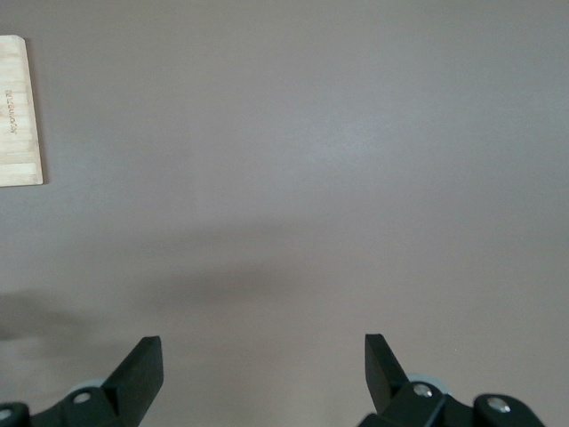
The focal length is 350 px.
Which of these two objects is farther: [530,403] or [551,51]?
[530,403]

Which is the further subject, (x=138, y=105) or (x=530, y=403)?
(x=530, y=403)

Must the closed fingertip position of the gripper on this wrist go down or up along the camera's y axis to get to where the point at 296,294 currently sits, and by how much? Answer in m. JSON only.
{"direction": "down", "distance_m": 0.079}

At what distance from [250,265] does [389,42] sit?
0.440 meters

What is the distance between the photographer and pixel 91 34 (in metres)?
0.563

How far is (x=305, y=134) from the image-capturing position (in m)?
0.577

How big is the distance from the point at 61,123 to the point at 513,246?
804mm

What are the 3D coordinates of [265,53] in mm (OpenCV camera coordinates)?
(-35, -265, 564)

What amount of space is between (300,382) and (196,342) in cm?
20.3

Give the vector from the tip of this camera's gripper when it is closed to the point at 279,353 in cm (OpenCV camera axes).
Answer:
(-0.2, 19.0, 45.4)

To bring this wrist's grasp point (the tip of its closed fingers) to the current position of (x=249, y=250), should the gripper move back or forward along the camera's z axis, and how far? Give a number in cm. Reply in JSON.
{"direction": "forward", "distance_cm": 43.5}

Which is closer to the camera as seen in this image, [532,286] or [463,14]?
[463,14]

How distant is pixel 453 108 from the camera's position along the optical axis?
0.569 meters

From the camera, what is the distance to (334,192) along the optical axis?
586 millimetres

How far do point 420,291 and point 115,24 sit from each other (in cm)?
68.7

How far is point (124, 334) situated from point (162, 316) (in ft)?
0.262

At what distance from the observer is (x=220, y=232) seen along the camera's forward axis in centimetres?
59.6

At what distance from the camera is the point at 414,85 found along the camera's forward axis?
1.857 ft

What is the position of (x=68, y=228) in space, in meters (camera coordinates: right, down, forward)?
(-0.383, 0.023, 0.597)

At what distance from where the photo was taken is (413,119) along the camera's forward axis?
0.572 metres

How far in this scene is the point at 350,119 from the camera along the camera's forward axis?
57.3cm

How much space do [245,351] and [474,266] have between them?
0.431m

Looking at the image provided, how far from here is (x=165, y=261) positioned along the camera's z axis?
602 millimetres

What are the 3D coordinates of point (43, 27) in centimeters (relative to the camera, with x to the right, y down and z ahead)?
(-40.1, -30.9, 56.2)

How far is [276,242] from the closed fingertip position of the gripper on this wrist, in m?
0.433
